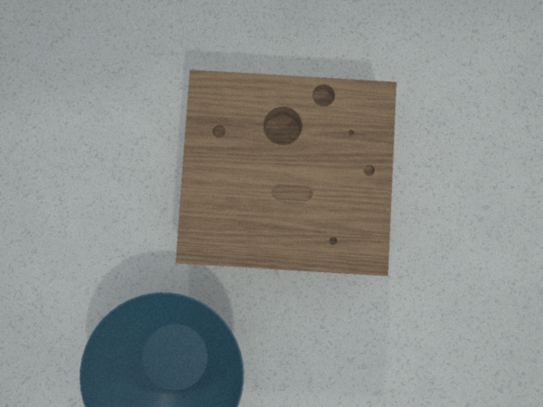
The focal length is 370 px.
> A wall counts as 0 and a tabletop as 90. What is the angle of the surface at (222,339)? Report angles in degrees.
41
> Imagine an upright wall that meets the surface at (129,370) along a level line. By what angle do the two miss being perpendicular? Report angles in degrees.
45
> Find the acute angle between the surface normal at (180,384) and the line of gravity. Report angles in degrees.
0
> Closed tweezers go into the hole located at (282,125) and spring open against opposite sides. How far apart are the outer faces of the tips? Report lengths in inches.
1
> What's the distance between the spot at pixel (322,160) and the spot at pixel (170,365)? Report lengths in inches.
8
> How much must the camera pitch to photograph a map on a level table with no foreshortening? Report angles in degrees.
3
